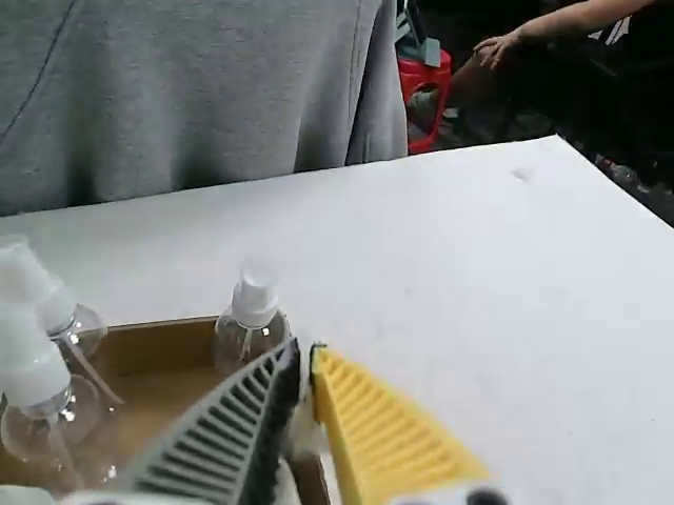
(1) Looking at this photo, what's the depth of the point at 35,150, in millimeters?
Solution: 392mm
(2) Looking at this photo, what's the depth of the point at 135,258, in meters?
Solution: 0.389m
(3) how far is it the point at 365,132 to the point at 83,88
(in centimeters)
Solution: 26.6cm
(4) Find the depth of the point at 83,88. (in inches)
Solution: 14.7in
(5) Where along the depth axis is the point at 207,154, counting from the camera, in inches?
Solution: 17.6in
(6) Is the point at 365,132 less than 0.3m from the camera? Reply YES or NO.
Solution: NO
